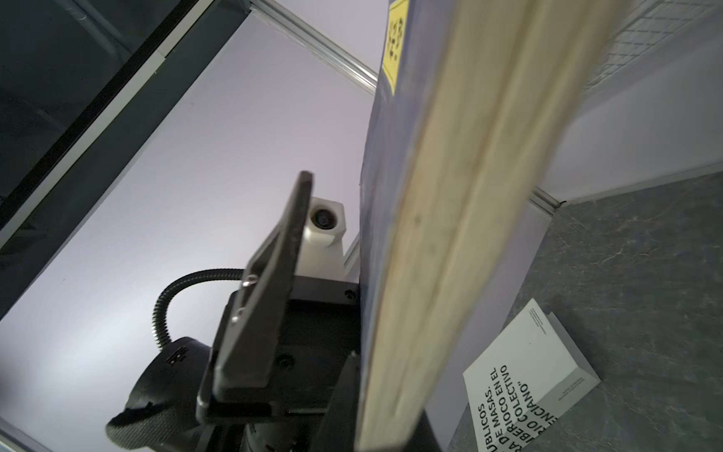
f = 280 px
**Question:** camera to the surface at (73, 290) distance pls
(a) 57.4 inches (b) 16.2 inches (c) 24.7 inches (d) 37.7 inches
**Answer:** c

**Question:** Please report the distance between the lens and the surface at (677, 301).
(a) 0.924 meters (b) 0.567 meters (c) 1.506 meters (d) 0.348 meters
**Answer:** d

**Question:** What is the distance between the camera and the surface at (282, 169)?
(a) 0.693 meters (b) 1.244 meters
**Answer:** a

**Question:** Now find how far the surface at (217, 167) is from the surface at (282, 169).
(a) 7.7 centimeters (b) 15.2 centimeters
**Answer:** b

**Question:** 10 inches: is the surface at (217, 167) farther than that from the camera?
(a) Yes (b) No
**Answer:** a

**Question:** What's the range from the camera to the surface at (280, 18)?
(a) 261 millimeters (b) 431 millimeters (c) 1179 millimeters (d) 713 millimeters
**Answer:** d

